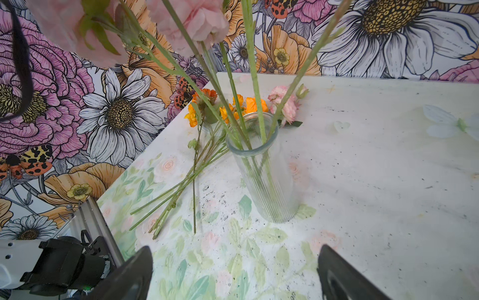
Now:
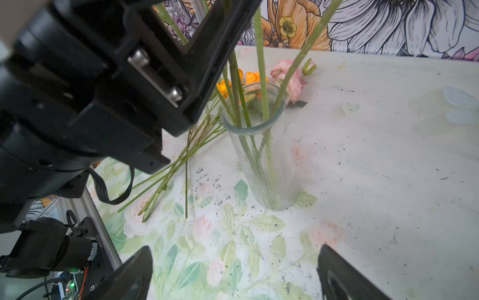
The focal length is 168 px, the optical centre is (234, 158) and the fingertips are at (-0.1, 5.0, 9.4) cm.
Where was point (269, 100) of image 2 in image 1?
[266, 126]
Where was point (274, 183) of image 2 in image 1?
[275, 197]
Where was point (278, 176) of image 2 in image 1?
[278, 191]
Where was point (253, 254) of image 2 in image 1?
[258, 265]
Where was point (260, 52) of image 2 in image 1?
[255, 84]
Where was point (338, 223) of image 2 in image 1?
[336, 232]
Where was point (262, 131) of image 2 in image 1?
[261, 152]
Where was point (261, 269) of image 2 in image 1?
[267, 280]
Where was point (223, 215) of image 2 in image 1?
[229, 229]
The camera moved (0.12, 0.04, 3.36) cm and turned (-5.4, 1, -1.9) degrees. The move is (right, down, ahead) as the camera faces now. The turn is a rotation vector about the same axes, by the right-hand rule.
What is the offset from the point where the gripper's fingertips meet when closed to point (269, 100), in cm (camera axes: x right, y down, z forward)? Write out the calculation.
Same point in image 1: (266, 126)
Lens distortion: small, but non-square pixels can throw off triangulation
Depth by eye ≈ 18.5 cm
Right of the camera ≈ 3.8 cm
Down from the camera ≈ -6.0 cm
Offset = (right, down, depth) − fingertips = (3.8, -6.0, 18.5) − (-0.1, 5.0, 9.4) = (3.9, -11.0, 9.1) cm
Is that point where the fingertips would close? no
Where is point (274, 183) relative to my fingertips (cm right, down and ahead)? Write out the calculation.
Same point in image 1: (275, 197)
Lens distortion: small
Corrected for the turn = (275, 197) rotated by (5.4, -1, 1.9) degrees = (270, 182)
Parallax in x = 270 − 274 = -4 px, too small to triangulate
Depth by eye ≈ 23.0 cm
Right of the camera ≈ 5.4 cm
Down from the camera ≈ 3.1 cm
Offset = (right, down, depth) − fingertips = (5.4, 3.1, 23.0) − (-0.1, 5.0, 9.4) = (5.5, -1.9, 13.6) cm
Is that point where the fingertips would close? no
